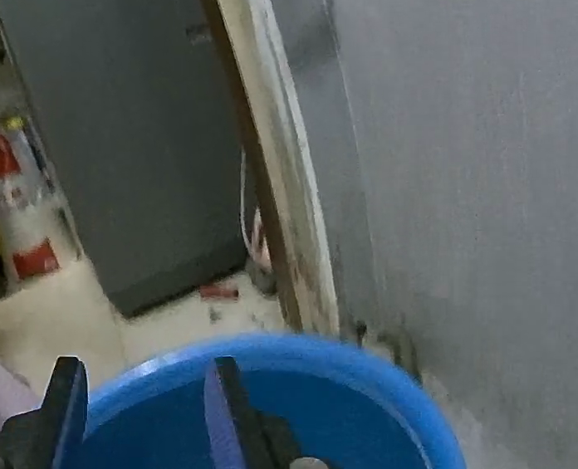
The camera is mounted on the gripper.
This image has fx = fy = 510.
Query: Work out how far the spot at <487, 65> is from the camera's viewpoint. Answer in a sentence.
Result: The range from the camera to the spot at <487, 65> is 50.8 cm.
Query: How far is the spot at <134, 155> from me, looking through this camera? Answer in a sentence.
Result: Looking through the camera, the spot at <134, 155> is about 105.8 cm away.
Query: Guess how far the spot at <137, 301> is from the lens. Answer in a sentence.
Result: Looking through the camera, the spot at <137, 301> is about 117.0 cm away.
